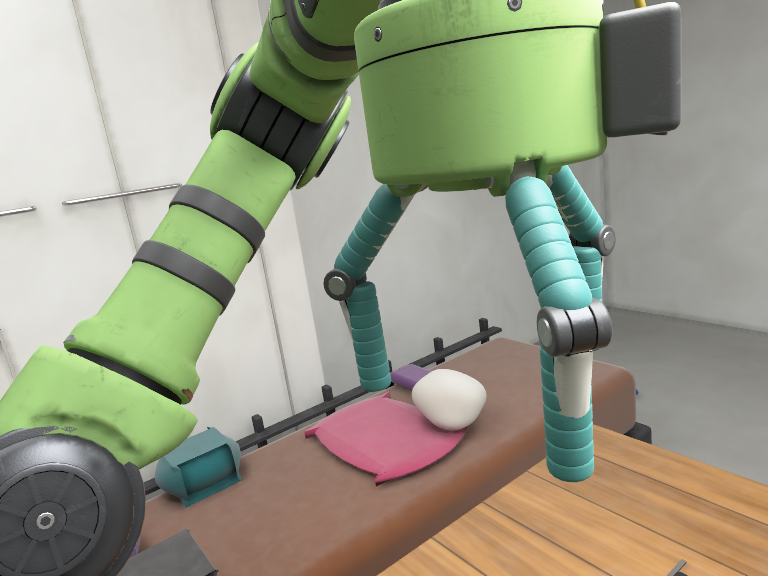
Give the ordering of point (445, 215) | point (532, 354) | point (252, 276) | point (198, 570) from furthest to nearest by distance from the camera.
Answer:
point (445, 215), point (532, 354), point (252, 276), point (198, 570)

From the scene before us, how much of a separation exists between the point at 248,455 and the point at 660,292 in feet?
10.72

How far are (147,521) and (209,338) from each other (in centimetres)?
67.2

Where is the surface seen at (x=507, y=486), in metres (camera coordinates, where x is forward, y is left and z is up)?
(1.171, -0.258, -0.415)

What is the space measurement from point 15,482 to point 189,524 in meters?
1.55

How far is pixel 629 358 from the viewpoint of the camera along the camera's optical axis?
3.46 m

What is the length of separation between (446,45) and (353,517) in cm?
159.2

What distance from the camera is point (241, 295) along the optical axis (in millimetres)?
2175

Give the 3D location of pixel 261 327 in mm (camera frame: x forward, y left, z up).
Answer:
(2244, 491, -158)

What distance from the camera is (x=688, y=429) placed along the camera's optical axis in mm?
2640

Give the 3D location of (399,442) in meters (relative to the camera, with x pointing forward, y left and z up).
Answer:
(1.871, -0.052, -0.517)

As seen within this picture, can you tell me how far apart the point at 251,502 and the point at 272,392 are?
64.4 centimetres

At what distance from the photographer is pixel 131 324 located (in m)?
0.33

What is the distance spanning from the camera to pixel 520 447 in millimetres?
1839

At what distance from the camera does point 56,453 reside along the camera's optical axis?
0.940 feet

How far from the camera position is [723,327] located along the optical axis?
3.71m

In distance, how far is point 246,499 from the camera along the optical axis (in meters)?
1.73

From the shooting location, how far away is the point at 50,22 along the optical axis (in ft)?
5.54

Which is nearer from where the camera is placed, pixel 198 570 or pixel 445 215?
pixel 198 570

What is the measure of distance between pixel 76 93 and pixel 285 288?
38.86 inches

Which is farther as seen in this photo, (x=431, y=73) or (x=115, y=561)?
(x=115, y=561)

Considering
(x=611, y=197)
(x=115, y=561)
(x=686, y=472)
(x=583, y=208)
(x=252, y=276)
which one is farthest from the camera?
(x=611, y=197)

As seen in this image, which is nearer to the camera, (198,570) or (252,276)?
(198,570)
